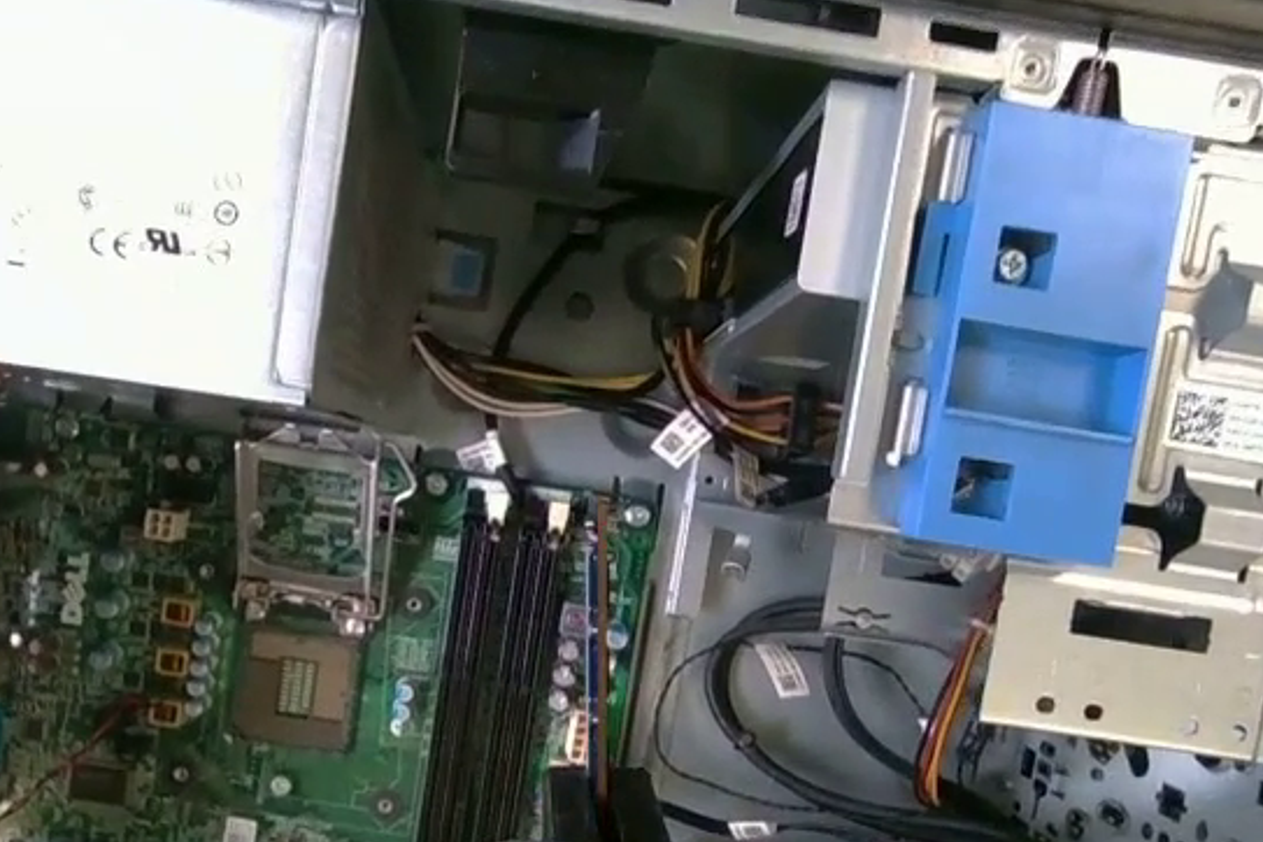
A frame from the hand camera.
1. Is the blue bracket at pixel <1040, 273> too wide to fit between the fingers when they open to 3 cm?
yes
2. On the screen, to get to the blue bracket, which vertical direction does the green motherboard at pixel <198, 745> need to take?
up
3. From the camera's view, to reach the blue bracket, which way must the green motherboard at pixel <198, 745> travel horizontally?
right
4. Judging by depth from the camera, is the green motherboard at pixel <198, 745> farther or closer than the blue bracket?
farther
